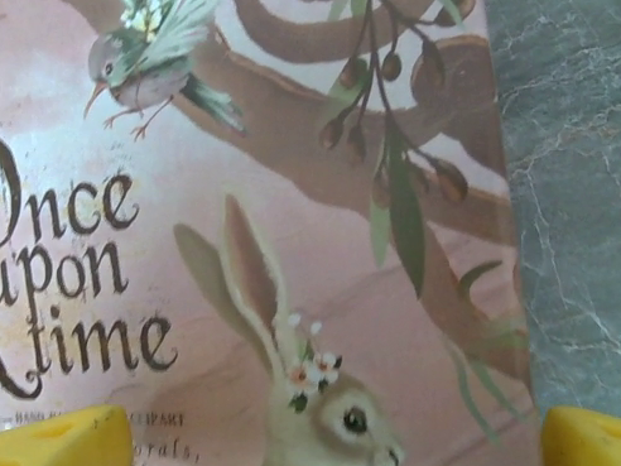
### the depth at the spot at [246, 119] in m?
approx. 0.087m

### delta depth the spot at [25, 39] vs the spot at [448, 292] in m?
approx. 0.031m

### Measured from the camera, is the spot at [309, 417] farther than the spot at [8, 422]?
no

